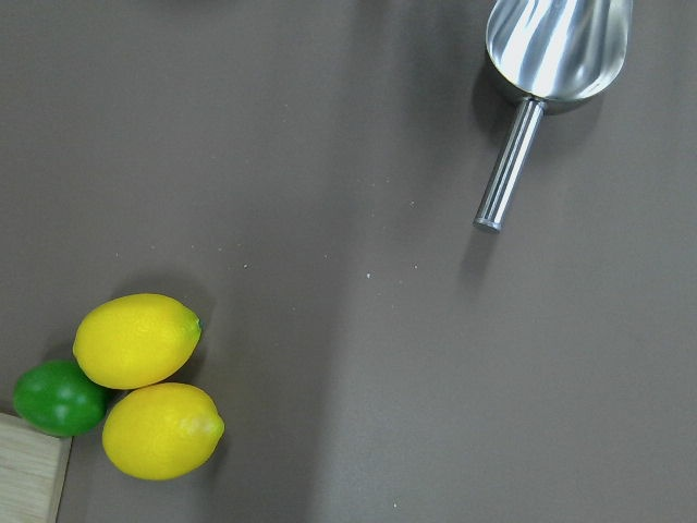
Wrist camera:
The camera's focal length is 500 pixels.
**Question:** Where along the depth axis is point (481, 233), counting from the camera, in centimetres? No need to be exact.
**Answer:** 38

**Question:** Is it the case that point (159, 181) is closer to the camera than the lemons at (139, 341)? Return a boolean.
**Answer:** False

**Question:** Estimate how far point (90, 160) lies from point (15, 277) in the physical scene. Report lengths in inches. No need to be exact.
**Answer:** 5

